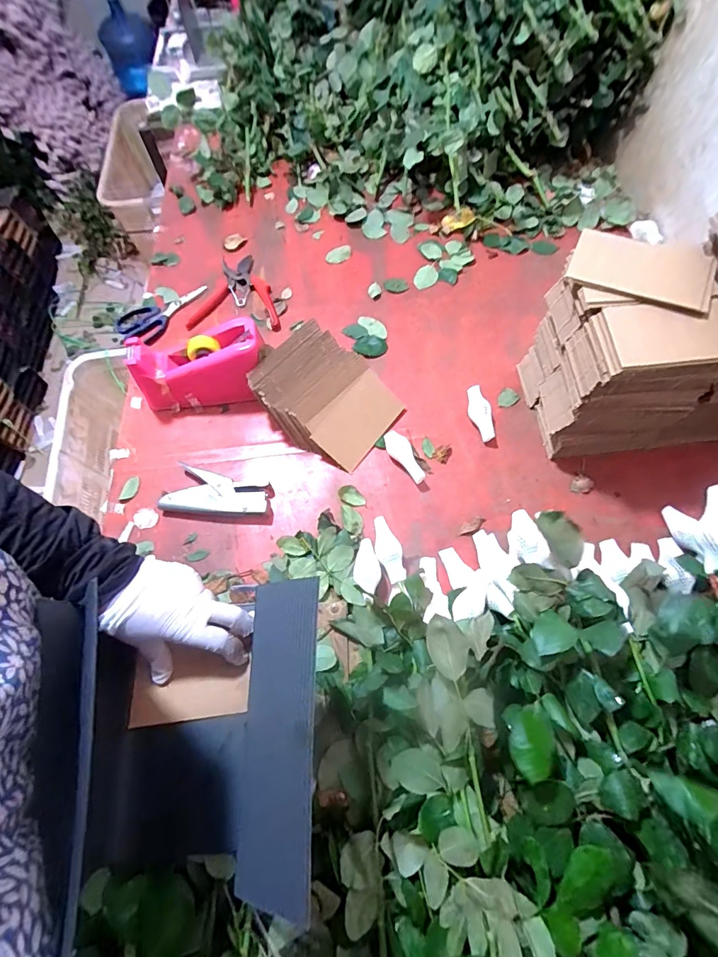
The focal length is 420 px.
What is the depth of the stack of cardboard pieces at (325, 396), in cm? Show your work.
Edges: (267, 352), (375, 444)
Real span across the view ≈ 21.4 cm
Span in the image = √((375 - 267)² + (444 - 352)²) = 142 px
Depth = focal length · real span / span in the image = 420 · 21.4 / 142 = 63.3 cm
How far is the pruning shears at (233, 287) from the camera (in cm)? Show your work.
Edges: (185, 324), (280, 324)
Real span across the view ≈ 17.9 cm
Span in the image = 280 - 185 = 95 px
Depth = focal length · real span / span in the image = 420 · 17.9 / 95 = 79.1 cm
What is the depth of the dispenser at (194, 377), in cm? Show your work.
Edges: (130, 374), (264, 345)
Real span across the view ≈ 21.1 cm
Span in the image = √((264 - 130)² + (374 - 345)²) = 137 px
Depth = focal length · real span / span in the image = 420 · 21.1 / 137 = 64.7 cm
